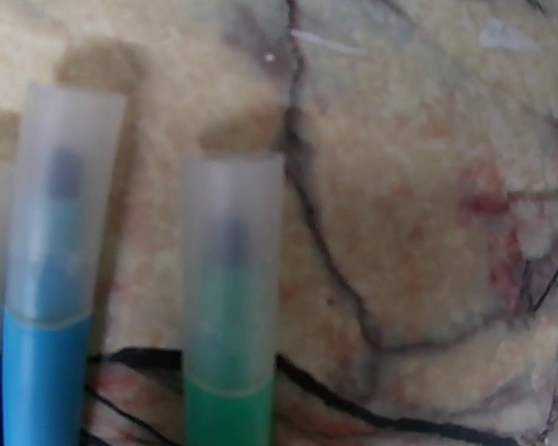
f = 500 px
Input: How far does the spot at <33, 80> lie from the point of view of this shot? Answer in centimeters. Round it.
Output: Its depth is about 7 cm.
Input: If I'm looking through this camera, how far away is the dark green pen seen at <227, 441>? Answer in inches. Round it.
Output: I'd estimate 3 in.
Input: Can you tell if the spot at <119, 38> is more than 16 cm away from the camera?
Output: No
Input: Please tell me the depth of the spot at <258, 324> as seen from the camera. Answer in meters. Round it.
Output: That's 0.07 m.
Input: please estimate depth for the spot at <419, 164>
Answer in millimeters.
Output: Around 81 mm.
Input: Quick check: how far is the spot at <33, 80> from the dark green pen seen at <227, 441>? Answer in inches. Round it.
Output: It's about 3 in.
